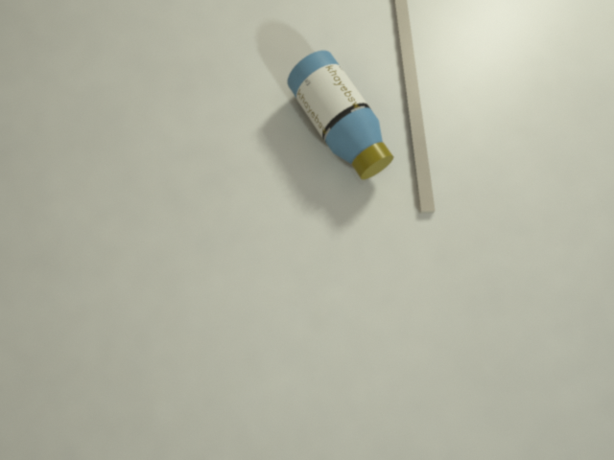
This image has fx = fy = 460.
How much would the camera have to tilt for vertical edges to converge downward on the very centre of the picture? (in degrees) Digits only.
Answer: 17
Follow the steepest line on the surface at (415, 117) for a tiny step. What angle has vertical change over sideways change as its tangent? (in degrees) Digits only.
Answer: 0
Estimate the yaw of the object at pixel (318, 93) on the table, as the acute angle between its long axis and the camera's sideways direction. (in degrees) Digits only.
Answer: 59
